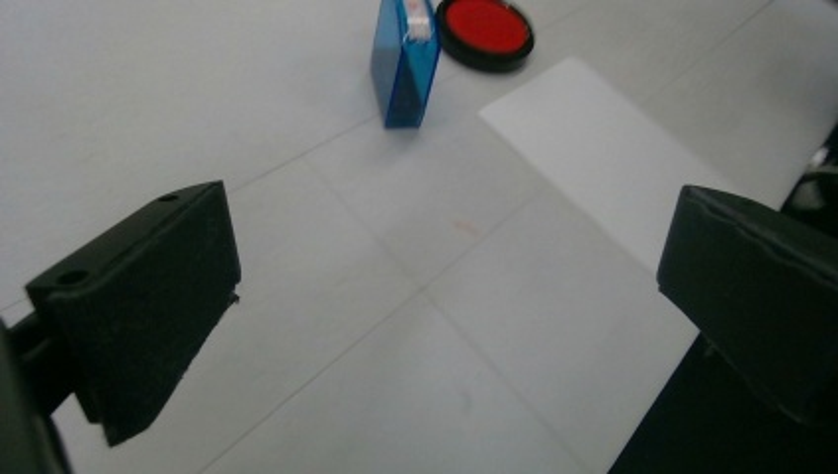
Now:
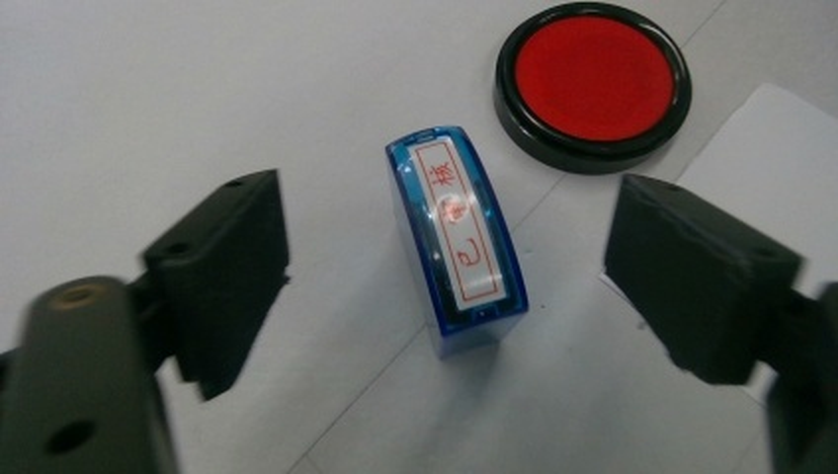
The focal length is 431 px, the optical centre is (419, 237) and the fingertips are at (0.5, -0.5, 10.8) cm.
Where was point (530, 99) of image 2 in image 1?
[452, 26]
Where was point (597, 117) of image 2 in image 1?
[487, 41]
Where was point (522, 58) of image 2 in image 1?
[449, 10]
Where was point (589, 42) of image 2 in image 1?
[486, 10]
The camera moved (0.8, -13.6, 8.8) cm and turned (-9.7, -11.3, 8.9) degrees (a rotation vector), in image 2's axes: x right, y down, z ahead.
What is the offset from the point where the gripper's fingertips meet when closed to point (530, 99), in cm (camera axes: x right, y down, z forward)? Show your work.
In image 1: (452, 26)
Lens distortion: small
With the camera's turn undone = (452, 26) rotated by (9.7, 11.3, -8.9) degrees = (504, -92)
Disparity in y = -92 − 99 = -191 px
Pixels from centre = -92 − 237 = -329 px
Depth = (focal length × move down − pixels from centre × move ahead) ÷ disparity = (431 × (-13.6) − (-329) × 8.8) ÷ (-191) = (-5861.6 − (-2895.2)) ÷ (-191) = -2966.4 ÷ (-191) = 15.5 cm
Right of the camera = (x − centre x) × depth ÷ focal length = (530 − 419) × 15.5 ÷ 431 = 4.0 cm
Down from the camera = (y − centre y) × depth ÷ focal length = (99 − 237) × 15.5 ÷ 431 = -5.0 cm
Offset = (right, down, depth) − fingertips = (4.0, -5.0, 15.5) − (0.5, -0.5, 10.8) = (3.5, -4.5, 4.7) cm
Is that point where the fingertips would close? no
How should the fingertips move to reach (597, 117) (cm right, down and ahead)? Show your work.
In image 1: (487, 41)
Lens distortion: small
With the camera's turn undone = (487, 41) rotated by (9.7, 11.3, -8.9) degrees = (547, -85)
Disparity in y = -85 − 117 = -202 px
Pixels from centre = -85 − 237 = -322 px
Depth = (focal length × move down − pixels from centre × move ahead) ÷ disparity = (431 × (-13.6) − (-322) × 8.8) ÷ (-202) = (-5861.6 − (-2833.6)) ÷ (-202) = -3028 ÷ (-202) = 15.0 cm
Right of the camera = (x − centre x) × depth ÷ focal length = (597 − 419) × 15.0 ÷ 431 = 6.2 cm
Down from the camera = (y − centre y) × depth ÷ focal length = (117 − 237) × 15.0 ÷ 431 = -4.2 cm
Offset = (right, down, depth) − fingertips = (6.2, -4.2, 15.0) − (0.5, -0.5, 10.8) = (5.7, -3.7, 4.2) cm
Is that point where the fingertips would close? no
